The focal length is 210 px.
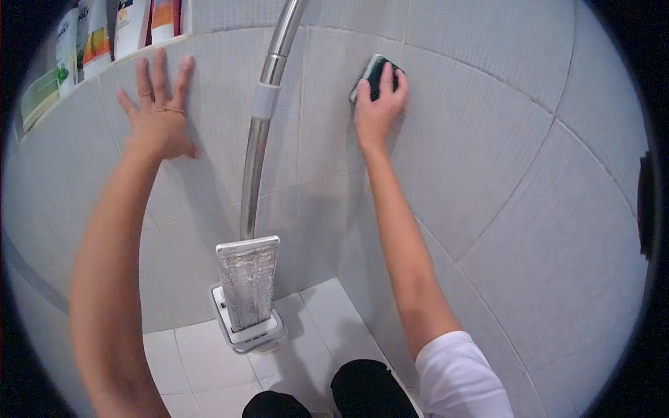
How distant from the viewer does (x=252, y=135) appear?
21.1 cm

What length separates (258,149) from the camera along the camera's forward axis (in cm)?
22.4

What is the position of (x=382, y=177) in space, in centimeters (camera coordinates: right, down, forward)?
(8.0, -4.1, 30.8)

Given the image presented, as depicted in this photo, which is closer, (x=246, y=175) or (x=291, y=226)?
(x=246, y=175)

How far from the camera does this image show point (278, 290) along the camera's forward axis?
751 mm

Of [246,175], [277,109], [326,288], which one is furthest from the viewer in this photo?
[326,288]

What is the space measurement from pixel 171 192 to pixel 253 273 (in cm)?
19.7

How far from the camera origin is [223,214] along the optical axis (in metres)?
0.381

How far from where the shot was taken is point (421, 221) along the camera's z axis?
0.389m

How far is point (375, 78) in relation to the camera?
0.292m

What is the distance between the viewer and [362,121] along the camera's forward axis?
0.999 ft

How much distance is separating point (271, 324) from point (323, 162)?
383mm

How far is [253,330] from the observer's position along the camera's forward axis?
414 mm

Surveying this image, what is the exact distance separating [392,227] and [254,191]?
0.193m

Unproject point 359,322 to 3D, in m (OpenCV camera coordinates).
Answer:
(0.124, 0.471, 0.765)

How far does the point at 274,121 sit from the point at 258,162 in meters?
0.106

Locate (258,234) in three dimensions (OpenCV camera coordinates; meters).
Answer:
(-0.160, 0.066, 0.469)

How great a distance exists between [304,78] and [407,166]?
0.808ft

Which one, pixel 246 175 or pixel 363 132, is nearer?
pixel 246 175

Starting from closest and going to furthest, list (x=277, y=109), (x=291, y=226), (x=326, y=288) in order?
(x=277, y=109) → (x=291, y=226) → (x=326, y=288)

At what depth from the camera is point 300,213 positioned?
1.625 feet

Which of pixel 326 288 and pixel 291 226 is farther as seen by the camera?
pixel 326 288

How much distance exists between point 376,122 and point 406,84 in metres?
0.101
